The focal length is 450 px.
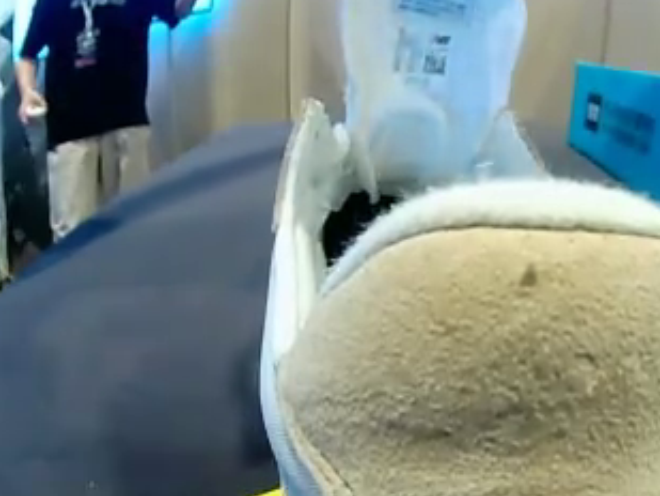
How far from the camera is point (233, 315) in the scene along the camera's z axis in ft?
0.842

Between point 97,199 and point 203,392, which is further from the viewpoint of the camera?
point 97,199

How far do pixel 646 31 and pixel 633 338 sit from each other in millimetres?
2004

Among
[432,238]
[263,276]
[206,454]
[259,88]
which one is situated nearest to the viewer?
[432,238]

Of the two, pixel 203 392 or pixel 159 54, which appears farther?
pixel 159 54

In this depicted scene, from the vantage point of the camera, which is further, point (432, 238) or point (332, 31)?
point (332, 31)

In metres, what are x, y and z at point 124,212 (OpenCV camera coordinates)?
(-0.243, -0.048, 0.488)

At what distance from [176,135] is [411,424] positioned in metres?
2.208

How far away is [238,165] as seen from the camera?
23.91 inches

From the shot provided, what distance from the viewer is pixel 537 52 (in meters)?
1.506

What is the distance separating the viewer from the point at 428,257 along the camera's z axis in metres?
0.052

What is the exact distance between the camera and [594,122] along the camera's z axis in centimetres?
53.3

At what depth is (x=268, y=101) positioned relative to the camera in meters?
1.985

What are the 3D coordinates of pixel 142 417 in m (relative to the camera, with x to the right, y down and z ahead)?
(-0.092, 0.071, 0.186)

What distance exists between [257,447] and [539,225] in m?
0.150

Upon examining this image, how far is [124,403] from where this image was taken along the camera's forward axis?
0.647 ft

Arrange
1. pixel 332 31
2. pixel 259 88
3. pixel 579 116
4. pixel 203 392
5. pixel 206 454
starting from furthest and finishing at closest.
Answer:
pixel 259 88
pixel 332 31
pixel 579 116
pixel 203 392
pixel 206 454

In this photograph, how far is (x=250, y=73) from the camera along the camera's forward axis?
6.360 ft

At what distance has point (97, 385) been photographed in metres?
0.212

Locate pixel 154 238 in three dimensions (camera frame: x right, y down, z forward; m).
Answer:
(-0.163, -0.014, 0.393)

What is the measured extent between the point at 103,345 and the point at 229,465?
0.136 meters

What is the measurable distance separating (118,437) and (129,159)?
55.43 inches

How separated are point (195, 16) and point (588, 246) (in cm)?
217.8
